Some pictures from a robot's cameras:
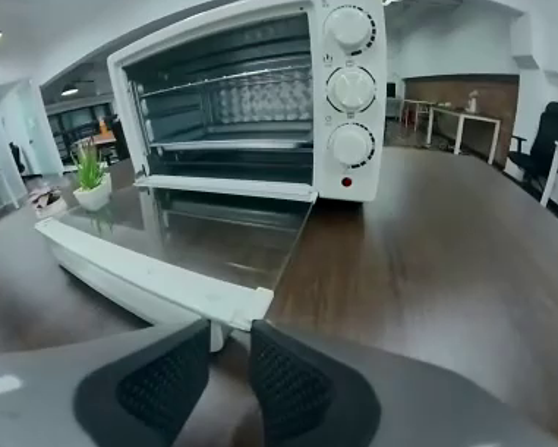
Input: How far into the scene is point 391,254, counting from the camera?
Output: 23.6 centimeters
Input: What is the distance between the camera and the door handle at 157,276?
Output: 13.2 centimeters
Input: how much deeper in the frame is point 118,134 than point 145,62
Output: 90.9 centimeters
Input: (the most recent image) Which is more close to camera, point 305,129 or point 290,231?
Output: Point 290,231
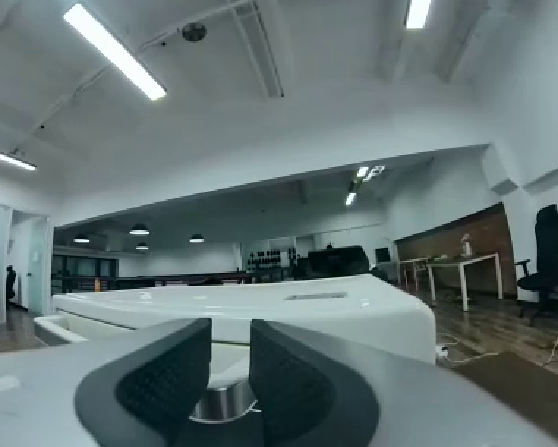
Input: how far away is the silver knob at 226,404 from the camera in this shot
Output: 9.2 centimeters
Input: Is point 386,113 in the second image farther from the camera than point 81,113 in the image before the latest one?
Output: No
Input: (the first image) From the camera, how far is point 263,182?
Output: 31.5 centimeters
